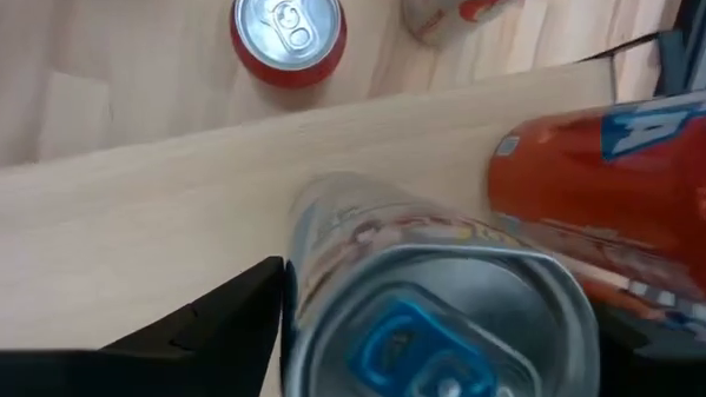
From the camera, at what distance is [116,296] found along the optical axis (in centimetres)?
17.7

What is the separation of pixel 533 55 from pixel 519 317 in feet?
1.151

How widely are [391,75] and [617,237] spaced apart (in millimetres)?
251

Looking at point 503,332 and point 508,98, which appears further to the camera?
point 508,98

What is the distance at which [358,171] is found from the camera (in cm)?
18.8

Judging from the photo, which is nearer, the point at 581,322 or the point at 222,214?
the point at 581,322

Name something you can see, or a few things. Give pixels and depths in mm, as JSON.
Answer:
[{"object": "red can", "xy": [614, 166], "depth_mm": 116}, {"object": "tall blue-and-silver can", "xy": [431, 313], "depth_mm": 60}]

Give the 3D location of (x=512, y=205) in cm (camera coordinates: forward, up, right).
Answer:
(17.2, -0.3, 7.2)

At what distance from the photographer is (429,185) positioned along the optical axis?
0.638ft

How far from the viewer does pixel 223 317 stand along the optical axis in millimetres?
69

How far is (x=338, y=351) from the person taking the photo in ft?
0.198

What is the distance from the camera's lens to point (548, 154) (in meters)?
0.150

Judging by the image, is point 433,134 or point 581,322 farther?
point 433,134

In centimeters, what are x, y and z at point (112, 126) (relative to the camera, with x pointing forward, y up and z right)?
(30.2, 5.7, -19.1)

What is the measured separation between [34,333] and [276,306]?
0.502 feet

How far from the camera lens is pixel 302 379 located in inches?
2.37

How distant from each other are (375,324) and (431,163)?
0.471ft

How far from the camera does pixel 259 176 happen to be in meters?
0.182
